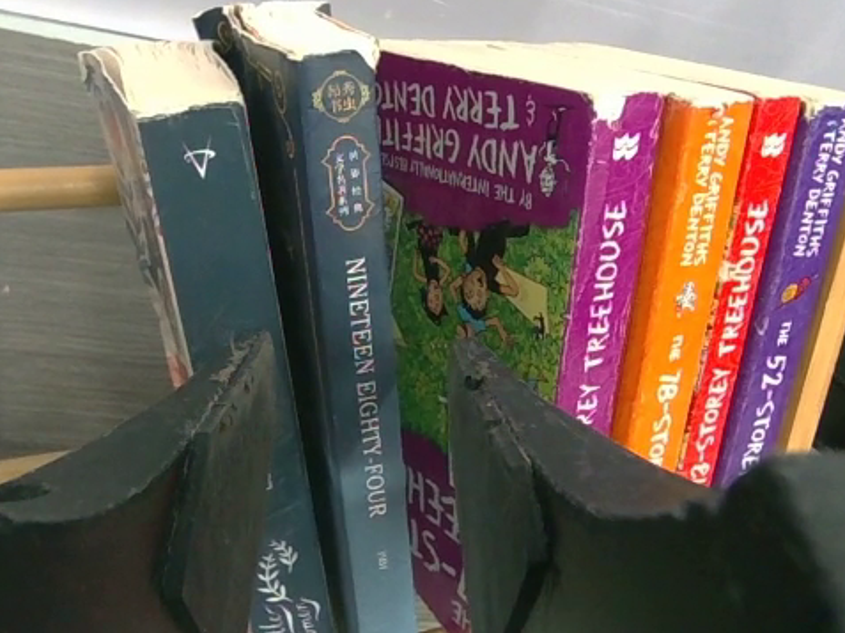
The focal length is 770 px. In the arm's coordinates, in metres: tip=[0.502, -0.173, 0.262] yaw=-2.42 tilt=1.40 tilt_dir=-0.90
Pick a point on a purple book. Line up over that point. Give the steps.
Purple book: pixel (817, 181)
Going straight down, the gripper lands at: (334, 382)
Offset right in the picture ~ 0.127 m
Offset up in the picture ~ 0.063 m
Picture right, in the arm's axes = (cos(yaw), sin(yaw)) = (cos(-2.42), sin(-2.42)) = (-0.751, -0.661)
Picture up, in the arm's axes = (-sin(yaw), cos(yaw)) = (0.661, -0.751)
Move = offset right * picture right + offset up * picture up = 0.127 * (-0.751, -0.661) + 0.063 * (0.661, -0.751) = (-0.054, -0.131) m
Goal = tip + move = (0.502, -0.173) + (-0.054, -0.131) = (0.448, -0.304) m
Length of the move = sqrt((-0.054)**2 + (-0.131)**2) = 0.142 m
Lined up already (within 0.02 m)? 0.142 >= 0.02, so no
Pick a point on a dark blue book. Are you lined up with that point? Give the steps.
Dark blue book: pixel (302, 59)
Going straight down, the gripper lands at: (334, 382)
Offset right in the picture ~ -0.020 m
Offset up in the picture ~ 0.042 m
Picture right, in the arm's axes = (cos(yaw), sin(yaw)) = (cos(-2.42), sin(-2.42)) = (-0.751, -0.661)
Picture up, in the arm's axes = (-sin(yaw), cos(yaw)) = (0.661, -0.751)
Move = offset right * picture right + offset up * picture up = -0.020 * (-0.751, -0.661) + 0.042 * (0.661, -0.751) = (0.043, -0.018) m
Goal = tip + move = (0.502, -0.173) + (0.043, -0.018) = (0.545, -0.191) m
Length of the move = sqrt(0.043**2 + (-0.018)**2) = 0.047 m
Lined up (within 0.02 m)? 0.047 >= 0.02, so no
